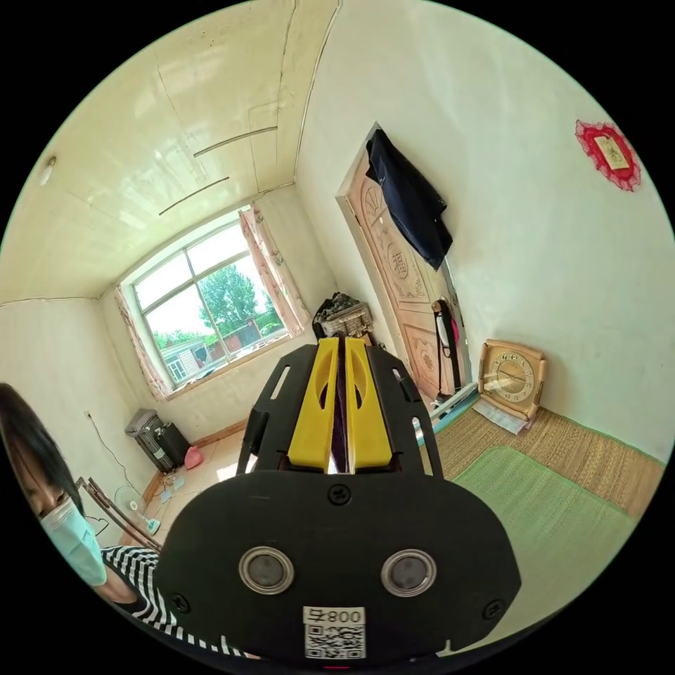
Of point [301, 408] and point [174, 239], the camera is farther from point [174, 239].
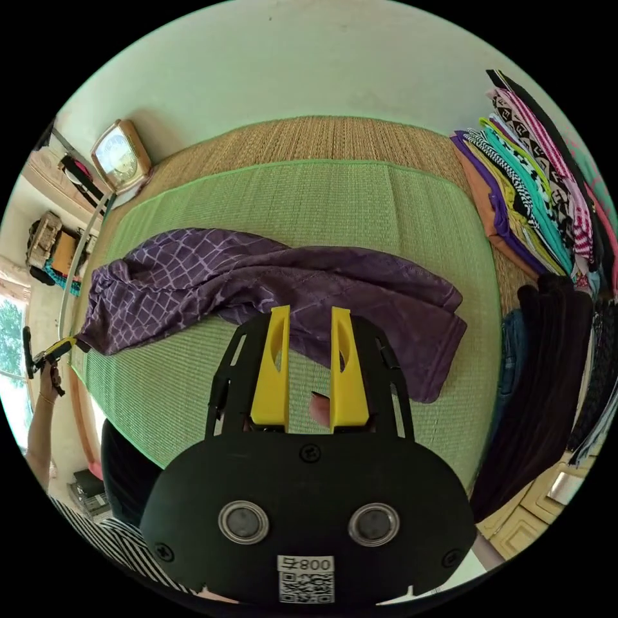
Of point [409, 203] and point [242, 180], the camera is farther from point [242, 180].
